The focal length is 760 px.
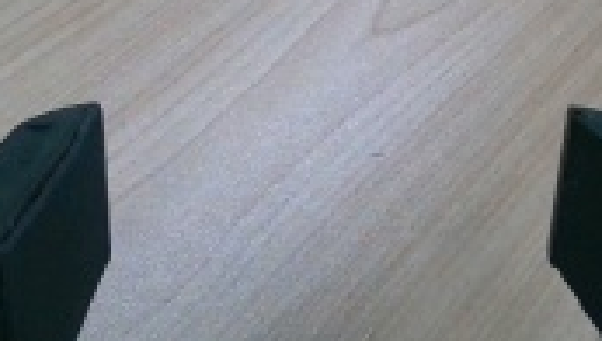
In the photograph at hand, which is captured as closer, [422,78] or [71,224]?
[71,224]

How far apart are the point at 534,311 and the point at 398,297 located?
2.4cm

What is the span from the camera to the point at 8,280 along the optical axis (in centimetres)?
6.7

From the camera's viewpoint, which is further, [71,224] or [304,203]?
[304,203]

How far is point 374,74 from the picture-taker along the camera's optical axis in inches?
6.47

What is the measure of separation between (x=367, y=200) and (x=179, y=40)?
57 mm

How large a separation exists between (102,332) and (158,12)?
3.02 inches

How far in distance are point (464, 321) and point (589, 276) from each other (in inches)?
1.70

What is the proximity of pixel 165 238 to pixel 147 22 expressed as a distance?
0.183ft

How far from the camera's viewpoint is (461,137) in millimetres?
156

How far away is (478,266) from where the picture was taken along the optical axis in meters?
0.141

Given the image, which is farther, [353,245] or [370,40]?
[370,40]

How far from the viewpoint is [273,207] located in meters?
0.146

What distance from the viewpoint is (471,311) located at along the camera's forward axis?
0.136 meters

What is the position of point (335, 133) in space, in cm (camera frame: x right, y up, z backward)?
(0.7, 0.8, -15.6)

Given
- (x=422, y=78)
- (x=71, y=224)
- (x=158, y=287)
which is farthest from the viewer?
(x=422, y=78)

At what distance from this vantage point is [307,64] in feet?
0.543

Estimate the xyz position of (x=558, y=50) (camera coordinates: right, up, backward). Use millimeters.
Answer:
(57, 27, -170)

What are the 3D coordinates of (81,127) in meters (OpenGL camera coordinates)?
(-0.026, 0.005, -0.088)

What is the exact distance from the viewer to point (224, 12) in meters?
0.173

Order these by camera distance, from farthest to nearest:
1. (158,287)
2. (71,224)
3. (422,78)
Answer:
(422,78), (158,287), (71,224)

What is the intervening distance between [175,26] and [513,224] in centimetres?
8.4

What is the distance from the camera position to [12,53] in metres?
0.164
